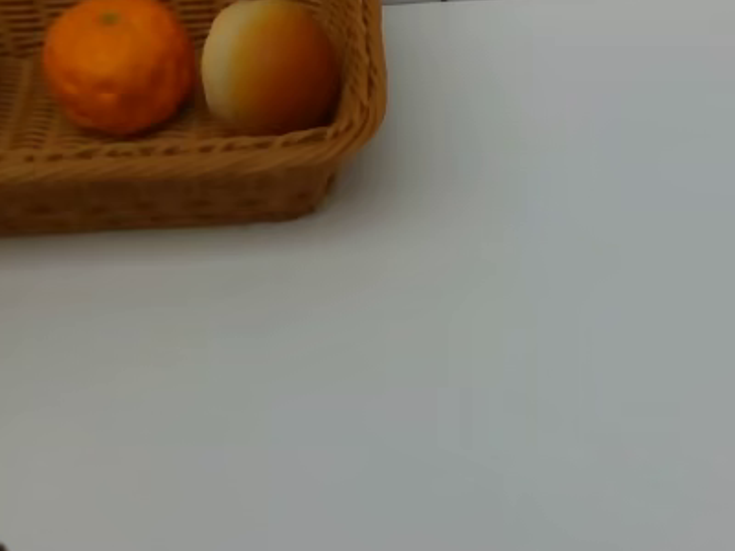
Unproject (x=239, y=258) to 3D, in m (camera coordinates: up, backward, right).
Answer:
(0.008, -0.537, -0.062)

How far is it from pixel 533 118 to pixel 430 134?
0.184 feet

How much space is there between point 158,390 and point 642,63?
32.6 centimetres

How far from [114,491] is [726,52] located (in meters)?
0.41

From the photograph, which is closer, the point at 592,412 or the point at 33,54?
the point at 592,412

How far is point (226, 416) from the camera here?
1.544 ft

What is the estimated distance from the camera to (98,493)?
1.471ft

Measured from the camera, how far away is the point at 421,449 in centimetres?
45.1

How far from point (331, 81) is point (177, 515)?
0.23 m

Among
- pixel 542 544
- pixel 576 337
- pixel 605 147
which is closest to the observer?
pixel 542 544

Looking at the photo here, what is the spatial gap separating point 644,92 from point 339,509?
0.988ft

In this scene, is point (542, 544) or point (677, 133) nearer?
point (542, 544)

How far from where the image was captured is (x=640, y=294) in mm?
501

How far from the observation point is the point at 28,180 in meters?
0.48

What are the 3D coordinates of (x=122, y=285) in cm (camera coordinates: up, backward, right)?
(-0.5, -53.0, -11.7)

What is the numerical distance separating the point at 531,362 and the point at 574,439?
4.4 cm

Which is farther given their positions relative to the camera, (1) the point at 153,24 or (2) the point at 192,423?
(1) the point at 153,24

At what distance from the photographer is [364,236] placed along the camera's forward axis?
0.54 metres

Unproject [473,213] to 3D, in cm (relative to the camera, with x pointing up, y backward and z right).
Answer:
(3.0, -54.6, 5.2)

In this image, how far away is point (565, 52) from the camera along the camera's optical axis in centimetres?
63.3

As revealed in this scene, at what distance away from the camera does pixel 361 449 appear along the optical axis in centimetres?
45.3

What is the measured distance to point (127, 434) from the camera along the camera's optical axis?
18.42 inches

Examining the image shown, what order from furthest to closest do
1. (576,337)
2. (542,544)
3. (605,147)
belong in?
(605,147), (576,337), (542,544)
